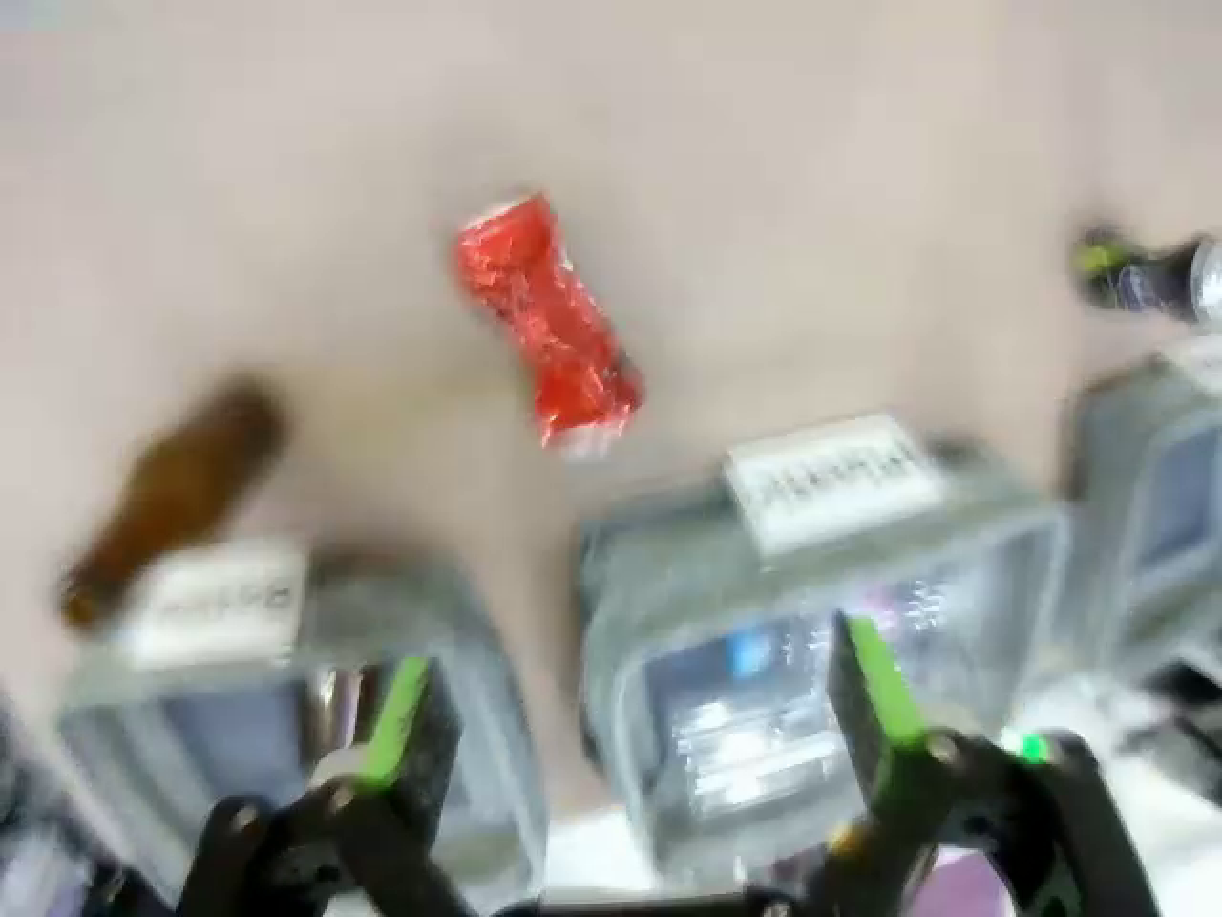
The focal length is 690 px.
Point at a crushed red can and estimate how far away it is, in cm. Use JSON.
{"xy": [516, 268], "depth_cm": 30.5}
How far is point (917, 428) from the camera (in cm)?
42.0
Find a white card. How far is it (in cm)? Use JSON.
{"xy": [837, 478], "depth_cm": 37.5}
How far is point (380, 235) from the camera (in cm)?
32.9
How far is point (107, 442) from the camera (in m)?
0.335
